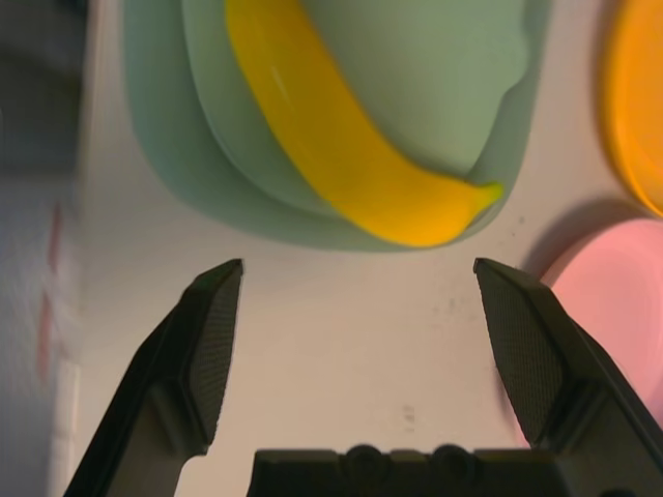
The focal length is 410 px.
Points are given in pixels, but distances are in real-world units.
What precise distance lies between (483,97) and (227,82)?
139 mm

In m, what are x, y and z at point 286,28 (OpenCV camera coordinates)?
(-0.018, -0.099, 0.183)

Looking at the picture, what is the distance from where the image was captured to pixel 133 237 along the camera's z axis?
7.29 inches

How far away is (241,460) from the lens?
0.22m

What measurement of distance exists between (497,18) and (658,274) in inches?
8.48

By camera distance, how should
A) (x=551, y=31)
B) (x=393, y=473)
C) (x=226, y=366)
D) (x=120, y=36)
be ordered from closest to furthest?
(x=393, y=473)
(x=226, y=366)
(x=120, y=36)
(x=551, y=31)

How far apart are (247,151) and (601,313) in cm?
26.0

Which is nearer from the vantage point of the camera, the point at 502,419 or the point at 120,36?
the point at 120,36

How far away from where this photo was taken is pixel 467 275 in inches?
9.73

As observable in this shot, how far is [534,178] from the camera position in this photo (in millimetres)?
249

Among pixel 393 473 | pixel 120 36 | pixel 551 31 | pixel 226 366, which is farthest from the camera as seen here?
pixel 551 31

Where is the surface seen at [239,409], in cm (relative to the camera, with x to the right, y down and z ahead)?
(-4.5, 8.5, 21.5)

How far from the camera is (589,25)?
243mm

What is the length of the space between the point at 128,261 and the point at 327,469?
15.7 centimetres

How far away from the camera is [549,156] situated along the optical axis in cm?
25.0

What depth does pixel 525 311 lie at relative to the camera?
9.6cm

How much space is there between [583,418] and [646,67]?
0.916 feet

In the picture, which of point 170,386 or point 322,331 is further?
point 322,331

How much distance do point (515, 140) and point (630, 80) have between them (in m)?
0.09

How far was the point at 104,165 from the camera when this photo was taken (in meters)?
0.18

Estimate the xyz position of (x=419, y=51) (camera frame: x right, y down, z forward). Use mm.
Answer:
(48, -102, 210)

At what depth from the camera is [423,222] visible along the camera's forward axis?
0.719ft

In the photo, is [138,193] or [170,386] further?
[138,193]
